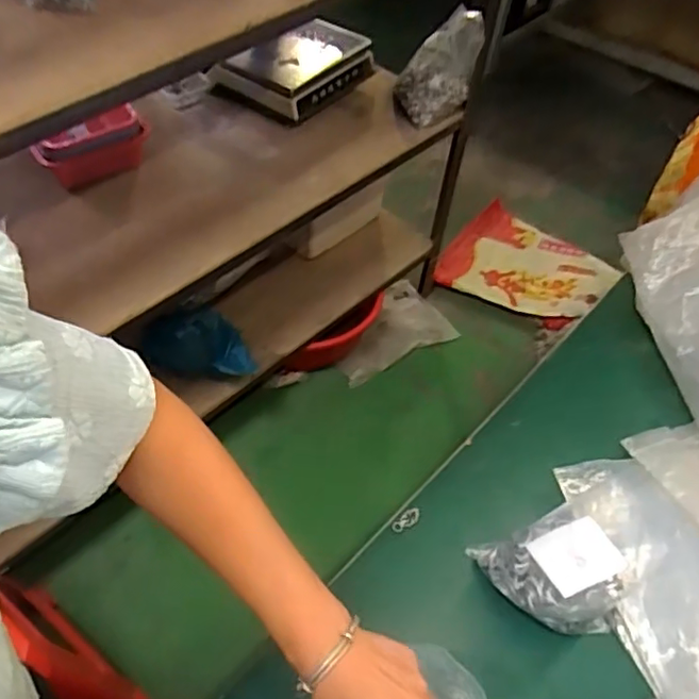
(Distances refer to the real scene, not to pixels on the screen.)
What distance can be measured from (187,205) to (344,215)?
50.3 centimetres

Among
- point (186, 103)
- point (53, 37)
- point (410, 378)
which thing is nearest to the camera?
point (53, 37)

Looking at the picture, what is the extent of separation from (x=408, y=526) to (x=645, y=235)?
498 millimetres

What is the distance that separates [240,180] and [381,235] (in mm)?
547

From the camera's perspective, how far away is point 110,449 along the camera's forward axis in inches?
13.67

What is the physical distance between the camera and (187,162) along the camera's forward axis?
1.29 metres

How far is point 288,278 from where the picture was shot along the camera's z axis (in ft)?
5.13

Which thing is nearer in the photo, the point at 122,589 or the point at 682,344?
the point at 682,344

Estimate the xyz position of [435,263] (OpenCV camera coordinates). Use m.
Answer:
(0.244, -0.251, 1.888)

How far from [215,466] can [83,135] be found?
3.510 ft

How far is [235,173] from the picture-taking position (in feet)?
4.22

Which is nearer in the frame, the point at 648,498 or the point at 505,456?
the point at 648,498

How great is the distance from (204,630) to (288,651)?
994 millimetres

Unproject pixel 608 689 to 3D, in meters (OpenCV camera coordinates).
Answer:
(0.233, 0.313, 0.586)

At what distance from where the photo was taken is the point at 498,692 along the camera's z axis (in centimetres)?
57.9

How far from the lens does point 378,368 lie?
1.68m

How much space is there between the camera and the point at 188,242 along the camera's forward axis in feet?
3.83

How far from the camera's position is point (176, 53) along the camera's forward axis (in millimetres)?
776

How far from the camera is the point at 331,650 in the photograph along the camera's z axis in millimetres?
396

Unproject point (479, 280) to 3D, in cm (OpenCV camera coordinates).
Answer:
(37.9, -20.4, 193.8)

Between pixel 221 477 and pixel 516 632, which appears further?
pixel 516 632

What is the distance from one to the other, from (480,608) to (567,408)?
289mm

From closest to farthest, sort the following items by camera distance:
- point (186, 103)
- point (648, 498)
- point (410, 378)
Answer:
1. point (648, 498)
2. point (186, 103)
3. point (410, 378)
